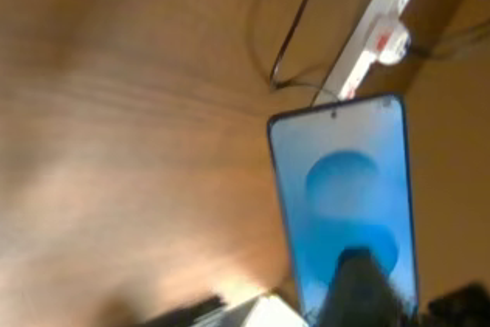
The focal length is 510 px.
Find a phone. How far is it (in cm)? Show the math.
Position in the image: (337, 141)
Edges: (284, 220), (410, 201)
Apparent span = sqrt((410 - 284)^2 + (220 - 201)^2) = 127 px
Actual span: about 8.0 cm
Distance from the camera = focal length * actual span / apparent span = 510 * 8.0 / 127 = 32.1 cm
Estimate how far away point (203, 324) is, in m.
0.78
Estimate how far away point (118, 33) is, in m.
0.36
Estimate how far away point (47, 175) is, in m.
0.38
